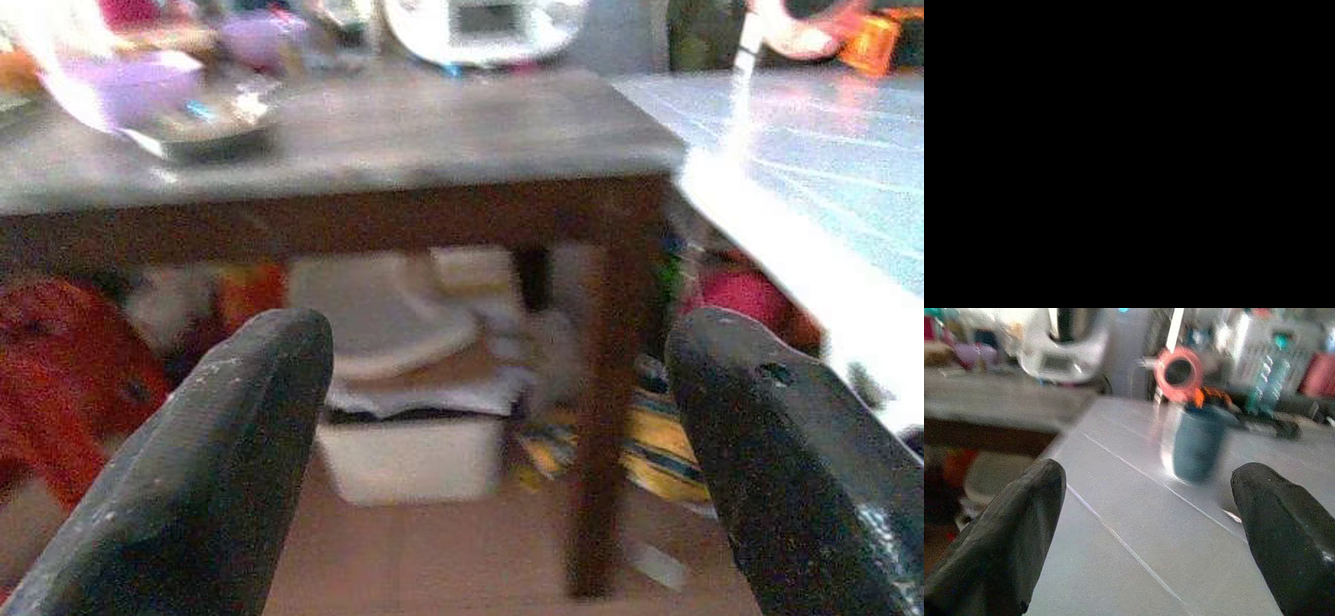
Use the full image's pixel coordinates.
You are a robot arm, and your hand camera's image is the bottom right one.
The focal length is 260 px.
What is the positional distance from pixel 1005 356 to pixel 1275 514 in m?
1.187

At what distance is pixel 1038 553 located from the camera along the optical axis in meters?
0.077

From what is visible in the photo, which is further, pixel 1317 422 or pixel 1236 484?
pixel 1317 422

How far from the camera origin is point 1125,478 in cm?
34.3

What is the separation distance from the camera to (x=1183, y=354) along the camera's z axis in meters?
0.732

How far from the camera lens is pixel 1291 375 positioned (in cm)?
77.4

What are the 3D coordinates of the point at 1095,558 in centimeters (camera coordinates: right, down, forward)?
(-2.7, 8.0, 20.8)

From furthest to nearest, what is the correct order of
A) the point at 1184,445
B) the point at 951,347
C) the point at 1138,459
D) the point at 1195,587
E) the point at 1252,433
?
the point at 951,347
the point at 1252,433
the point at 1138,459
the point at 1184,445
the point at 1195,587

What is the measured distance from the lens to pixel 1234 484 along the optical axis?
0.103m

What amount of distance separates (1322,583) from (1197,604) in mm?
145

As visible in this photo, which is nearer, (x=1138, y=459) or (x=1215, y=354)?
(x=1138, y=459)

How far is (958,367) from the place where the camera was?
35.79 inches

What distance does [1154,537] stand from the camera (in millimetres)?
242

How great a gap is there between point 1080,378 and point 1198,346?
394mm

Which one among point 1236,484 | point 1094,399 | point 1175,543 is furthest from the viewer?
point 1094,399

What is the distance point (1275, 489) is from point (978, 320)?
4.241 ft

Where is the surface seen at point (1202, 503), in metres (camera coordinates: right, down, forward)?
(0.086, 0.054, 0.305)

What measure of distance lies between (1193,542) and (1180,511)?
1.99 inches

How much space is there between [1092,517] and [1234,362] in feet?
2.336

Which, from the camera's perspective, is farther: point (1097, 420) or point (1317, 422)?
point (1317, 422)

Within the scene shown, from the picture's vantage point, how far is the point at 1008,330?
1.017 meters

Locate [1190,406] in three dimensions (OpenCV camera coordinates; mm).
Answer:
(83, -70, 352)

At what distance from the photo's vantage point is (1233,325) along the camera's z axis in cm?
78.4
